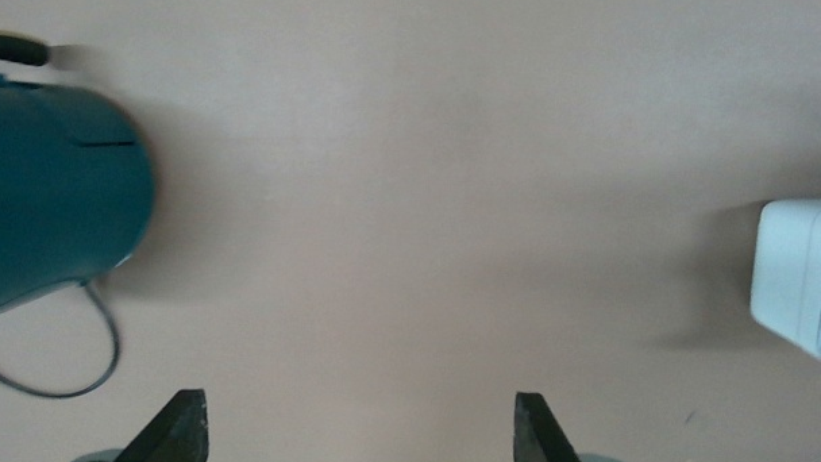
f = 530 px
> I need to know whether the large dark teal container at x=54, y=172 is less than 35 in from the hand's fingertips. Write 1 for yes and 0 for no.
1
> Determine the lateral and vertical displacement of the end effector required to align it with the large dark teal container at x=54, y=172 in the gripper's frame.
11.4 in to the left, 3.4 in up
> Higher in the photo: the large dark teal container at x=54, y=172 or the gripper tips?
the large dark teal container at x=54, y=172
